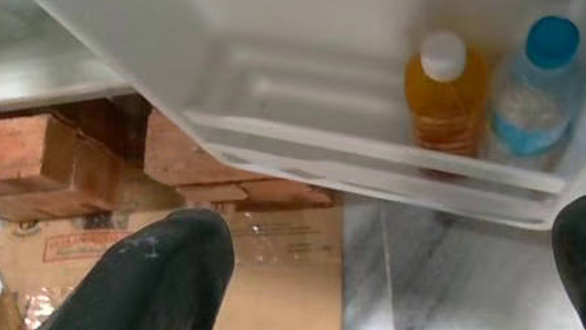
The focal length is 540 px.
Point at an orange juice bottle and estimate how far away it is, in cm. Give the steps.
Location: (444, 96)
Edges: (405, 94), (487, 94)
Apparent size = 487 - 405 = 82 px
Actual size ≈ 6.4 cm
Distance from the camera = focal length · actual size / apparent size = 540 · 6.4 / 82 = 42.1 cm
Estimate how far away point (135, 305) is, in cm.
6.5
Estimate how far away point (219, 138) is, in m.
0.509
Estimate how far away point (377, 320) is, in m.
0.758
